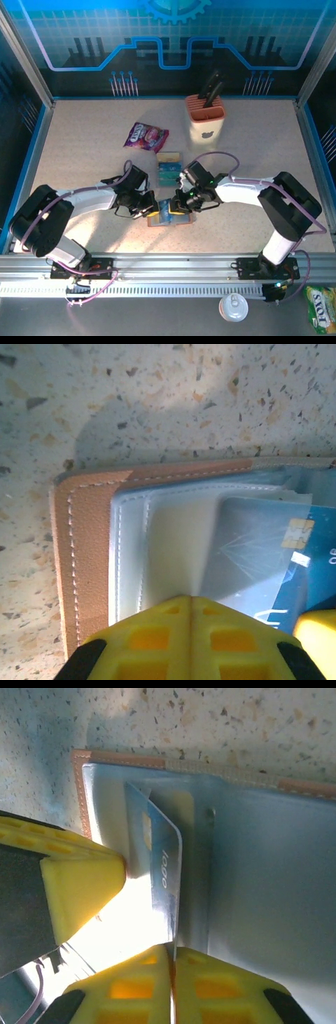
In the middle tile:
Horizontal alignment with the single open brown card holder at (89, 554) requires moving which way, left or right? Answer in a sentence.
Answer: In this image, the single open brown card holder at (89, 554) sits on the gripper's left.
